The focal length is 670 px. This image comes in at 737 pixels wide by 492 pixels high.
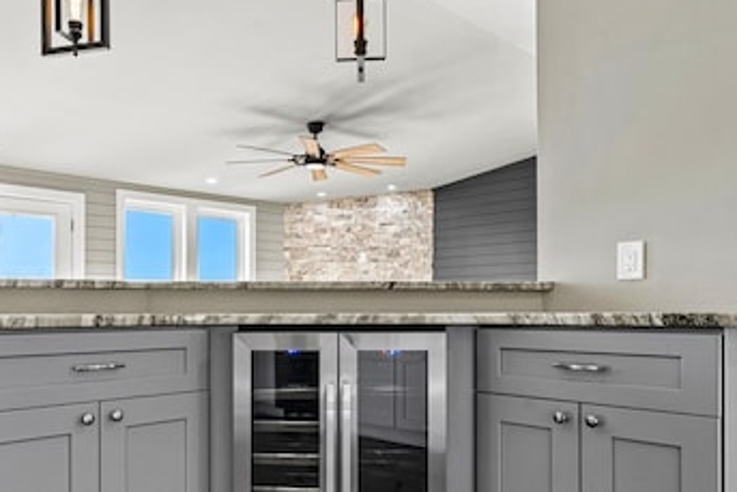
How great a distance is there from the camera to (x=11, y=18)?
161 inches

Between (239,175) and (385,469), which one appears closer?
(385,469)

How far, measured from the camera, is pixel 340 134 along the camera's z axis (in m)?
7.13

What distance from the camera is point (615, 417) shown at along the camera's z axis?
1.70 m

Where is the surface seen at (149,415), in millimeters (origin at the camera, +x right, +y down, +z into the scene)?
(-622, 480, 1789)

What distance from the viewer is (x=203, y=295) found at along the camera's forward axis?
2286 millimetres

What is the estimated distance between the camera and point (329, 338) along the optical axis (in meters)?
1.94

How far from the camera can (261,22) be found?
4.82m

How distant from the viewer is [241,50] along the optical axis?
5130 millimetres

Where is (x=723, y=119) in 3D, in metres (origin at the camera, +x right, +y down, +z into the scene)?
(1.08, -0.37, 2.23)

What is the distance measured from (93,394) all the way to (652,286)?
1.81m

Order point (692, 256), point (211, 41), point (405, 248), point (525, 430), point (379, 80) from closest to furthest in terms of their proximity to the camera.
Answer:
point (525, 430) → point (692, 256) → point (211, 41) → point (379, 80) → point (405, 248)

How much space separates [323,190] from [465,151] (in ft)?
6.33

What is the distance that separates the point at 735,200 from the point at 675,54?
517 mm

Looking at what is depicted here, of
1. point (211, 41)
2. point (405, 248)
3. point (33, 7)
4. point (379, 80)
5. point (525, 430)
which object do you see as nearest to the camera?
point (525, 430)

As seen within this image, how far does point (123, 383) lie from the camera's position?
174 centimetres

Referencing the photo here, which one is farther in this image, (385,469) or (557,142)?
(557,142)

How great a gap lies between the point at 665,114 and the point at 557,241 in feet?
1.77

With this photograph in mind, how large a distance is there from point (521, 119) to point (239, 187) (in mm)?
3395

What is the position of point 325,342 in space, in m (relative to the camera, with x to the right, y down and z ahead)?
(-0.13, 0.29, 1.93)

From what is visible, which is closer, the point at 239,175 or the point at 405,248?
the point at 239,175

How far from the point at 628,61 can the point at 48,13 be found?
6.22 feet

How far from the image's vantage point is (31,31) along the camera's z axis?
13.9ft
